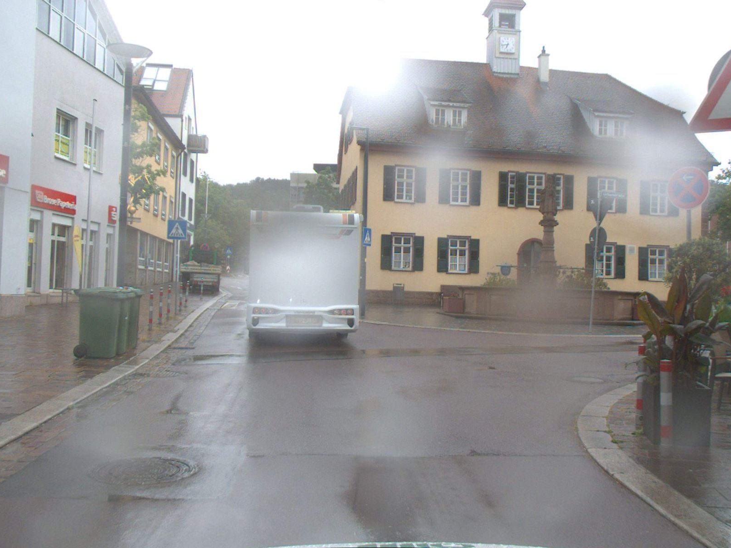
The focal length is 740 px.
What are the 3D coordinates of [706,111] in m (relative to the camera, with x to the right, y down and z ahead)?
(2.33, -1.06, 5.01)

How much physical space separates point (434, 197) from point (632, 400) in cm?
2741

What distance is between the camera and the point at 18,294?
19.2 metres

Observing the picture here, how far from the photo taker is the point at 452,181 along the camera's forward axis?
3474 cm

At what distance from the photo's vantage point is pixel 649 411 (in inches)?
286

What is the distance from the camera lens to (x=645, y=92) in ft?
16.8

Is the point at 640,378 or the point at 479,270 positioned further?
the point at 479,270

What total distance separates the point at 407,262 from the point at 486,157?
240 inches

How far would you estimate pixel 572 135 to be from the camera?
36360 millimetres

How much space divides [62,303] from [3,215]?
24.2ft

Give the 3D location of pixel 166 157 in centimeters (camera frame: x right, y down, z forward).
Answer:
(-1404, -783, 5240)

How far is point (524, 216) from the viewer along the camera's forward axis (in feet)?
115

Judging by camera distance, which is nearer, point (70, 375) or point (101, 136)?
point (70, 375)

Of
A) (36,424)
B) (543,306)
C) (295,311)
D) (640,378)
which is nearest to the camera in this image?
(640,378)

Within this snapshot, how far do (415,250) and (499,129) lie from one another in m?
7.29

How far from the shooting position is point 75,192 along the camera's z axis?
1063 inches

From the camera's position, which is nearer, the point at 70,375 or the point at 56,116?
the point at 70,375

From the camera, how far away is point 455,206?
34.7 metres

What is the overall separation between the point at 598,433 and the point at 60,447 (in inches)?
195

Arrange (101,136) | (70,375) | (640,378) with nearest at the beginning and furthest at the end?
(640,378) → (70,375) → (101,136)

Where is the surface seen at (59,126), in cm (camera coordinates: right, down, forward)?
(-1091, -500, 2644)

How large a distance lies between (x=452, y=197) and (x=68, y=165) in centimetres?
1686

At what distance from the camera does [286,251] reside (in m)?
14.4
